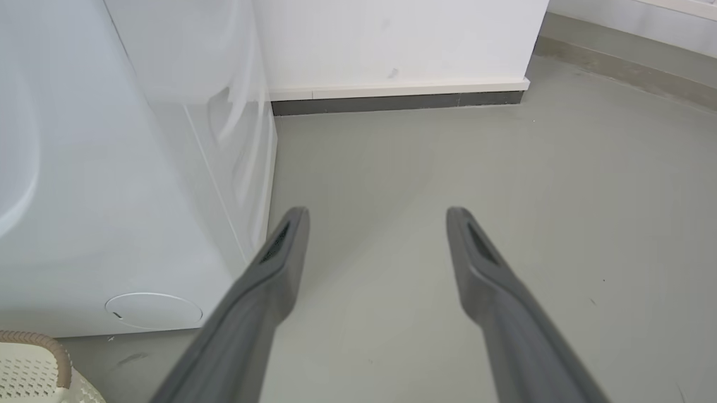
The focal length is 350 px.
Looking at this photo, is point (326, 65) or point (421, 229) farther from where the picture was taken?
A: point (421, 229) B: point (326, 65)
B
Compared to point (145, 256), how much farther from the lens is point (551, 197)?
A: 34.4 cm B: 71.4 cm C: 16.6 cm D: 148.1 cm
A
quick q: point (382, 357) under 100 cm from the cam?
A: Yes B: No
A
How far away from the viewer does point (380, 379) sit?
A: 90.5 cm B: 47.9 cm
B
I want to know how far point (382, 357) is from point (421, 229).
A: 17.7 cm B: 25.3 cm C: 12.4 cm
B
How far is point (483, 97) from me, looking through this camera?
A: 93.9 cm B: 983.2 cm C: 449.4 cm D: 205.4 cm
A
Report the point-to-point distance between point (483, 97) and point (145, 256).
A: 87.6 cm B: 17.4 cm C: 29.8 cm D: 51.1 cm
A
